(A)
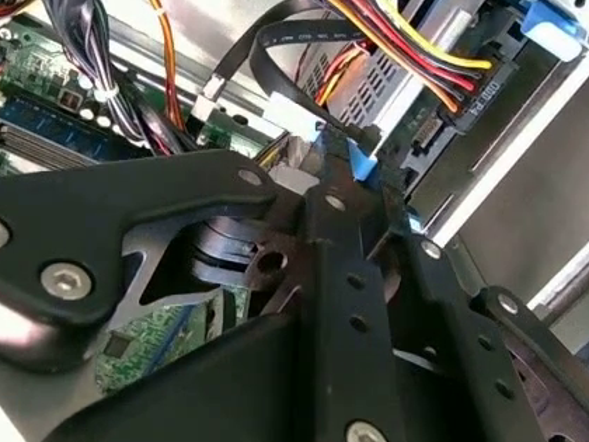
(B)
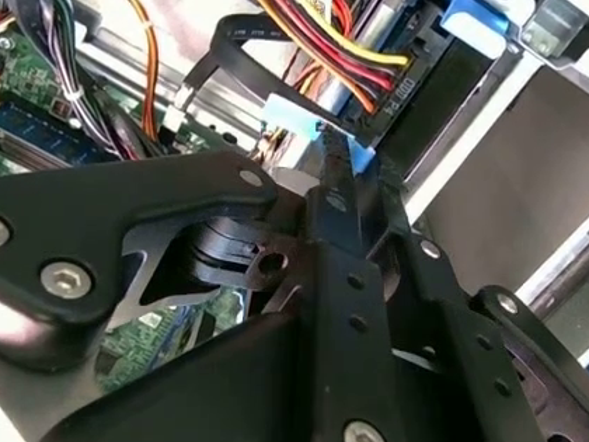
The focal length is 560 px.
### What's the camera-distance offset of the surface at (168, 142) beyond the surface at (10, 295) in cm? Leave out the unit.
19.8

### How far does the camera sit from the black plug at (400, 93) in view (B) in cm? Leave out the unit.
14.3

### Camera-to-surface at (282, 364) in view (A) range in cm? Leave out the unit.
8.0

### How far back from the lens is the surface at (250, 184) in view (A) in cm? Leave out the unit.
11.2

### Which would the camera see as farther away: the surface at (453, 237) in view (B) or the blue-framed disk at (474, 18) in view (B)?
surface at (453, 237) in view (B)

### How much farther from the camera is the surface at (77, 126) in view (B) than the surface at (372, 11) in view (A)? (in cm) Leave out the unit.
14.4

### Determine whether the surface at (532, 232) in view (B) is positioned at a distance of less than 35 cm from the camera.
Yes.

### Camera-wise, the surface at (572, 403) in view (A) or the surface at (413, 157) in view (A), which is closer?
surface at (572, 403) in view (A)

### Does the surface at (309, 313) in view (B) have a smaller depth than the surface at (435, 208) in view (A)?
Yes.

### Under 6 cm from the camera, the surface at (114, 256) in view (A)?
No.

